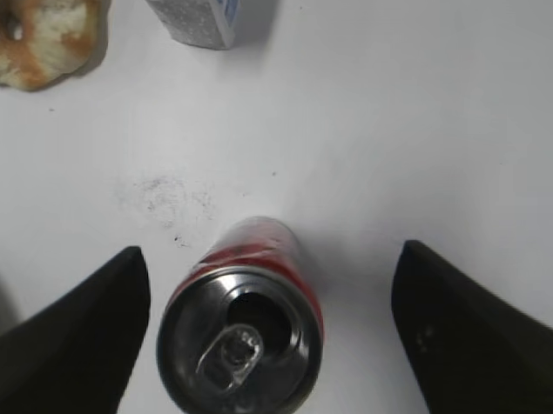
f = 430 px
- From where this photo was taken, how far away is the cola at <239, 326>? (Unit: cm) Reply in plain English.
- Measured from the camera, the cola at <239, 326> is 13.6 cm away.
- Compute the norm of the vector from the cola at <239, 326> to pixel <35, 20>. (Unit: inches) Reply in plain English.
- The cola at <239, 326> and pixel <35, 20> are 8.6 in apart.
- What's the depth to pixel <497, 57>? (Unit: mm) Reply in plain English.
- In camera coordinates, pixel <497, 57> has a depth of 266 mm.
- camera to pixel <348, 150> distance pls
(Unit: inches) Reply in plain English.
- Pixel <348, 150> lies at roughly 10.6 in from the camera.
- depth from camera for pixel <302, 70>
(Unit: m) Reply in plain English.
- In camera coordinates, pixel <302, 70> has a depth of 0.267 m.
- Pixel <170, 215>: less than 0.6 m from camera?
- yes
